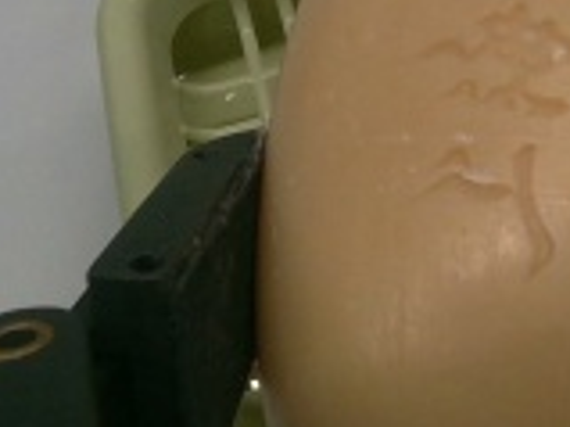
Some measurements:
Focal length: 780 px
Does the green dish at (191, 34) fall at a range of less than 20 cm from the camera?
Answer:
Yes.
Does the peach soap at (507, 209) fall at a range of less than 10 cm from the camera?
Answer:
Yes.
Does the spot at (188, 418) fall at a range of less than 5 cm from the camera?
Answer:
No.
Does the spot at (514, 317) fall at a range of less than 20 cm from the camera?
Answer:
Yes.
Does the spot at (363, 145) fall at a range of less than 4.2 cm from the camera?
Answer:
No.
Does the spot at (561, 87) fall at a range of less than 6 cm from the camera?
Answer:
No.
